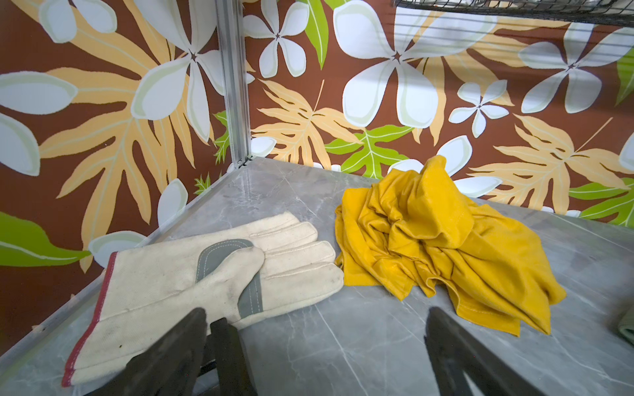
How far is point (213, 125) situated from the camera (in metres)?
0.462

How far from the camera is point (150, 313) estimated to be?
0.205 meters

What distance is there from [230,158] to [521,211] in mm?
632

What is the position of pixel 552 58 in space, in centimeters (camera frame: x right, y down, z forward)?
(38.5, -20.9, 36.0)

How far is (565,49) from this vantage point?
352 millimetres

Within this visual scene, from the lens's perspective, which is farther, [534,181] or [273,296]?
[534,181]

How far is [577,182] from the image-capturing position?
43.8cm

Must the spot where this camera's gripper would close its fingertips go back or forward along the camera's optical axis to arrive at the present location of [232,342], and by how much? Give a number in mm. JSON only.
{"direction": "forward", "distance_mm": 81}

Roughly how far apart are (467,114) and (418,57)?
0.139 metres

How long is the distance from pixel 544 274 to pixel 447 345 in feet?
0.703

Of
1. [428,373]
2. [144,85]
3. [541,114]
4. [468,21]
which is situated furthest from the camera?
[541,114]

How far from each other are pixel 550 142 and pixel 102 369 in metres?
0.691

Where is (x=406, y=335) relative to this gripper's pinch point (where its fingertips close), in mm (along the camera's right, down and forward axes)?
(93, 82, 131)

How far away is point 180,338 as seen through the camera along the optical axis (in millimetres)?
77

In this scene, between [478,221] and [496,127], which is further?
[496,127]

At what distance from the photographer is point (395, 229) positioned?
27.4 cm

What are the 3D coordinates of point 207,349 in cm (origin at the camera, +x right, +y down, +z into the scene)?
(-8.9, 11.9, 18.2)

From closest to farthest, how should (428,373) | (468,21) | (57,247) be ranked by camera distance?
(428,373)
(57,247)
(468,21)

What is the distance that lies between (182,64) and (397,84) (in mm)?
380

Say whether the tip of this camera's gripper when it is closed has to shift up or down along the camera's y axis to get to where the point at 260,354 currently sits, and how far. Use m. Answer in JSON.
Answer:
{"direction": "down", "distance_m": 0.083}

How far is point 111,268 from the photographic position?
0.792 feet

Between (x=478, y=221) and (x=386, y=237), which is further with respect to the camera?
(x=386, y=237)

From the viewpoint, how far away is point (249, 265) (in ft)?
0.821

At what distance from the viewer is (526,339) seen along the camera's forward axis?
0.759 feet

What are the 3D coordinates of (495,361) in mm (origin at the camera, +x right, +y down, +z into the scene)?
(52, 45, 64)

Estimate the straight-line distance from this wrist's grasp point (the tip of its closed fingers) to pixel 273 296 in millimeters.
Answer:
150

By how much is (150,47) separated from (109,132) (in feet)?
0.405
